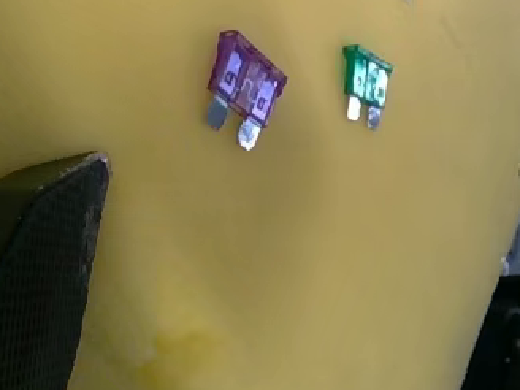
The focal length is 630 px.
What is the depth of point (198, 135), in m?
0.114
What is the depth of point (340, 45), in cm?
15.8
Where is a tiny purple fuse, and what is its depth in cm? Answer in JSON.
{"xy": [246, 81], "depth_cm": 12.5}
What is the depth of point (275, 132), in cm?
13.2
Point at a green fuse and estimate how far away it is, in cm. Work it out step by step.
Position in the image: (365, 84)
Edges: (367, 49), (370, 126)
Span in the image = sqrt((370 - 367)^2 + (126 - 49)^2) = 77 px
Physical span: about 2.0 cm
Distance = focal length * physical span / span in the image = 630 * 2.0 / 77 = 16.4 cm
